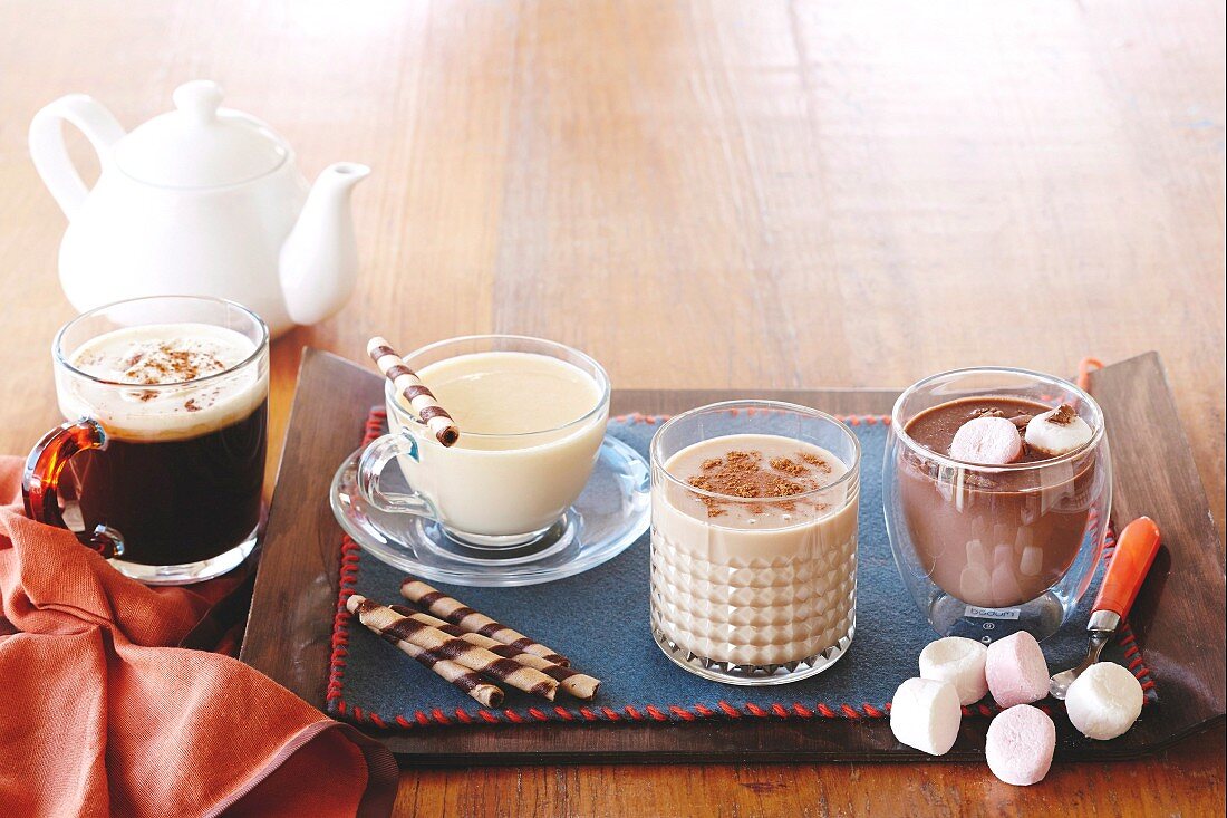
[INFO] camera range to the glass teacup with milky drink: 886 mm
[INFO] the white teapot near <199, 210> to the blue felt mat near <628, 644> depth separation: 197 mm
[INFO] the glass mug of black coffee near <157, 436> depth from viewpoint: 887 mm
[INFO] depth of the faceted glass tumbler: 816 mm
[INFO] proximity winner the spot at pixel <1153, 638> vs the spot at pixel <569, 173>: The spot at pixel <1153, 638>
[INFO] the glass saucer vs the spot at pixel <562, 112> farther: The spot at pixel <562, 112>
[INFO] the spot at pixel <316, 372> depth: 1030 mm
